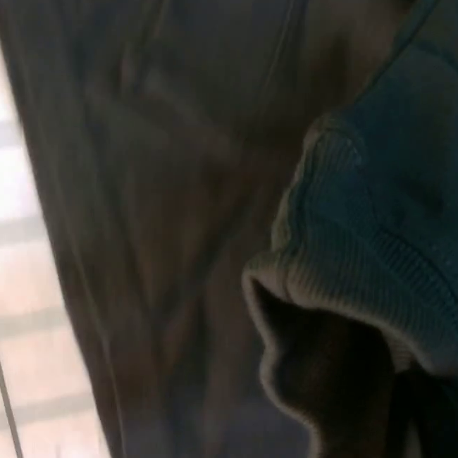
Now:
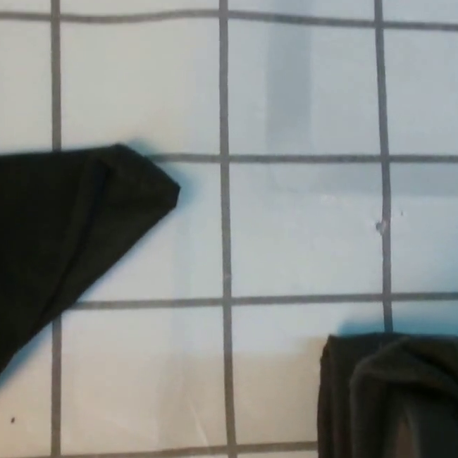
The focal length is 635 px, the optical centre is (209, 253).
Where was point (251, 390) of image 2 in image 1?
out of view
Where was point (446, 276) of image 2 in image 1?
out of view
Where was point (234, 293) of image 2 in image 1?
out of view
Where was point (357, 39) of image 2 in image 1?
out of view
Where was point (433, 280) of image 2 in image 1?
out of view
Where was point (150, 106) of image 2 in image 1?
out of view
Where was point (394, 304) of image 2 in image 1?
out of view
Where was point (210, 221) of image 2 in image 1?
out of view
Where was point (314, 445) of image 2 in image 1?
out of view
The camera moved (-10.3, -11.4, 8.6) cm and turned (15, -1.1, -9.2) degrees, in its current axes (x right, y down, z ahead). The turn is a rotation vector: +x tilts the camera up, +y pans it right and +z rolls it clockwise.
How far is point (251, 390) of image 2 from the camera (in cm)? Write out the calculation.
Match in image 1: out of view, so can't triangulate
Depth ≈ 17.0 cm
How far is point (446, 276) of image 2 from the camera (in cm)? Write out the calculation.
Match in image 1: out of view, so can't triangulate
Depth ≈ 17.9 cm
